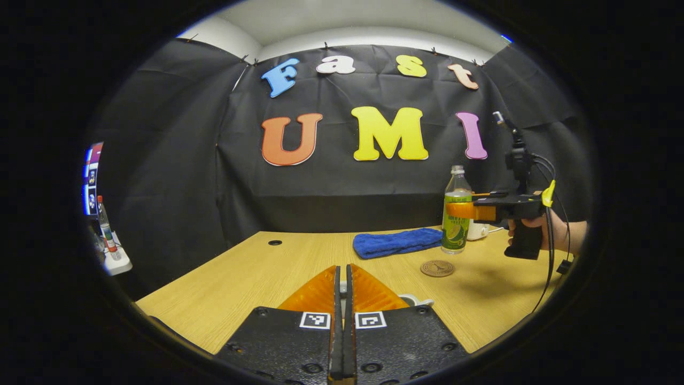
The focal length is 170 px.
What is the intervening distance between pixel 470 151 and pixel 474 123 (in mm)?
207

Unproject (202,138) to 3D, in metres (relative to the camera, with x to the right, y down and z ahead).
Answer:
(-0.687, -0.331, 0.581)

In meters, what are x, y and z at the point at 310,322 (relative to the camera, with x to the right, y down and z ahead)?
(-0.015, 0.069, 0.061)

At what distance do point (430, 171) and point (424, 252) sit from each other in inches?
16.44

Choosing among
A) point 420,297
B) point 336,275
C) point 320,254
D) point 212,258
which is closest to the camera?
point 336,275

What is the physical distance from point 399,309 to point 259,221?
799 mm

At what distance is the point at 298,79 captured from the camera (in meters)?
0.722

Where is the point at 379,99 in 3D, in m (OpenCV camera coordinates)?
(0.182, -0.542, 0.691)

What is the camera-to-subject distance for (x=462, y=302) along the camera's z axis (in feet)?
0.624

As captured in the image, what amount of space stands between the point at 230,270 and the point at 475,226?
761mm

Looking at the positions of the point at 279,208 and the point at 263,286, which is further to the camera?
the point at 279,208

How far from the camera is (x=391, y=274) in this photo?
1.164ft

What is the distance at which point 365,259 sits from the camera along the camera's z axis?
0.448 m

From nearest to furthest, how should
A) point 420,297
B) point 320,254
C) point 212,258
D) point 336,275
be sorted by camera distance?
1. point 336,275
2. point 420,297
3. point 320,254
4. point 212,258

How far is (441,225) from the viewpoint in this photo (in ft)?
2.271

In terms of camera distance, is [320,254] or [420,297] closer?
[420,297]

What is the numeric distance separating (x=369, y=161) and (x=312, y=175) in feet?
0.830

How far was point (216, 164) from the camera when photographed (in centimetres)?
68.5

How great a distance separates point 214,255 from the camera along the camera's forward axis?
637mm

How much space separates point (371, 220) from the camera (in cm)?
71.2

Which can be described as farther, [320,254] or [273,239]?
[273,239]

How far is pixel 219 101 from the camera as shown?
24.39 inches

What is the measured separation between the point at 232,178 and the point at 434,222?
100.6 cm
